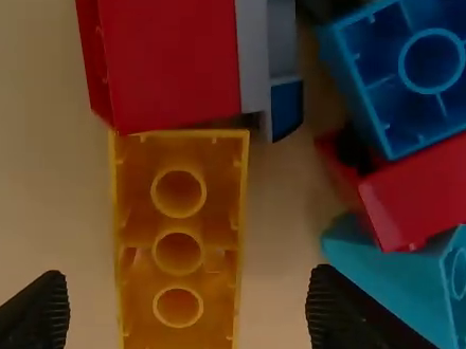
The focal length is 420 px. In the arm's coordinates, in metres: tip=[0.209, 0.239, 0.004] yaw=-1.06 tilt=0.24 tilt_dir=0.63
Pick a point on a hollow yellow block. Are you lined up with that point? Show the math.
Hollow yellow block: pixel (178, 333)
Where the gripper would land: (190, 259)
Error right in the image ≈ -0.004 m
Error up in the image ≈ -0.025 m
Image right, in the arm's axes = (cos(yaw), sin(yaw)) = (cos(-1.06), sin(-1.06)) = (0.489, -0.872)
Image up, in the arm's axes = (-sin(yaw), cos(yaw)) = (0.872, 0.489)
Move = error right × image right + error up × image up = -0.004 × (0.489, -0.872) + (-0.025) × (0.872, 0.489) = (-0.024, -0.009) m
Target = tip + move = (0.209, 0.239) + (-0.024, -0.009) = (0.185, 0.230) m
Distance to move = √((-0.024)² + (-0.009)²) = 0.026 m
Lined up (within 0.02 m)? 0.026 ≥ 0.02, so no
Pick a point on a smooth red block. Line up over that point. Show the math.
Smooth red block: pixel (169, 48)
Where the gripper would land: (190, 259)
Error right in the image ≈ -0.005 m
Error up in the image ≈ 0.055 m
Image right, in the arm's axes = (cos(yaw), sin(yaw)) = (cos(-1.06), sin(-1.06)) = (0.489, -0.872)
Image up, in the arm's axes = (-sin(yaw), cos(yaw)) = (0.872, 0.489)
Move = error right × image right + error up × image up = -0.005 × (0.489, -0.872) + 0.055 × (0.872, 0.489) = (0.046, 0.031) m
Target = tip + move = (0.209, 0.239) + (0.046, 0.031) = (0.255, 0.270) m
Distance to move = √(0.046² + 0.031²) = 0.055 m
Lined up before the move (within 0.02 m)? 0.055 ≥ 0.02, so no
